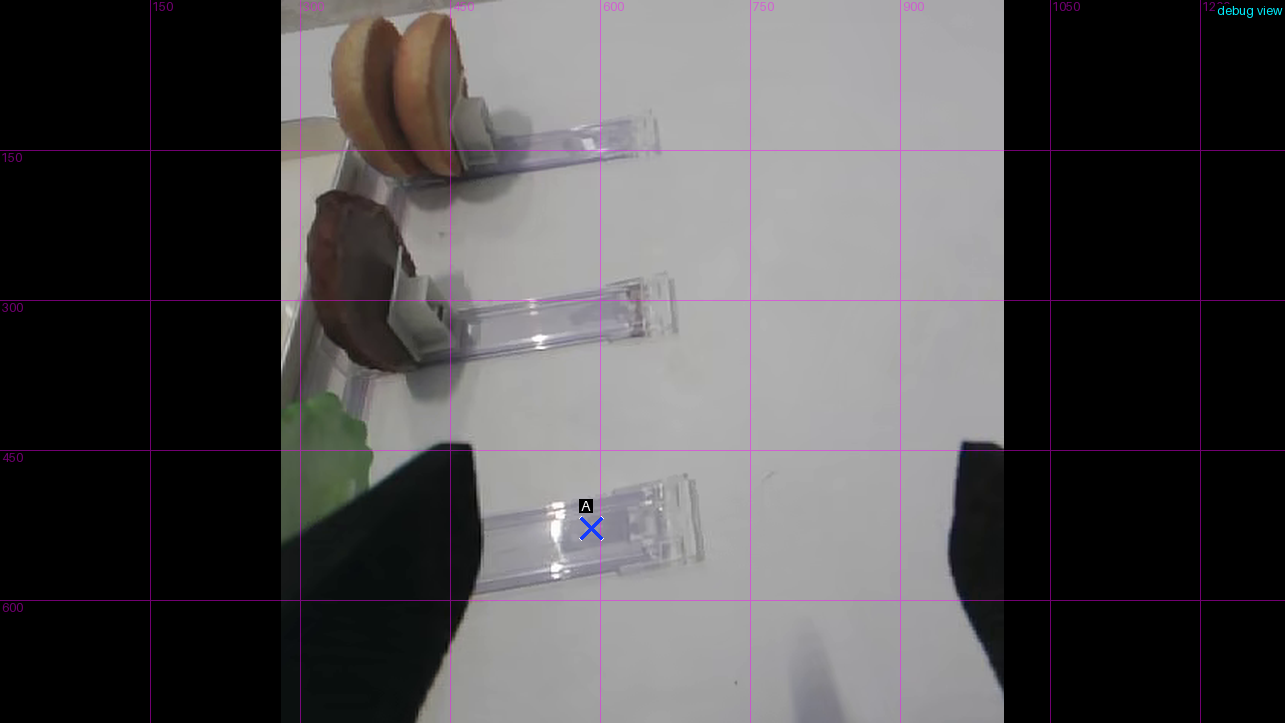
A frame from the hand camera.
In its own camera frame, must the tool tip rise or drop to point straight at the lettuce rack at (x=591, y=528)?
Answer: down
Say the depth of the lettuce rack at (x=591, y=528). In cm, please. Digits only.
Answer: 33.8
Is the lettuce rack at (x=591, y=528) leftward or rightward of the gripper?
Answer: left
